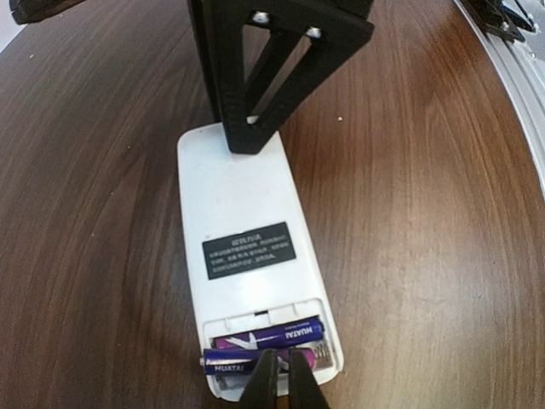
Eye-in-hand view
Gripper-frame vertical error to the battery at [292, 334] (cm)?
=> 0.4 cm up
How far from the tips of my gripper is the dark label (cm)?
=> approx. 4.6 cm
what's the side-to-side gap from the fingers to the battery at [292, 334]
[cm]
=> 0.4 cm right
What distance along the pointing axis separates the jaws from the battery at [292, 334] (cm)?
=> approx. 1.0 cm
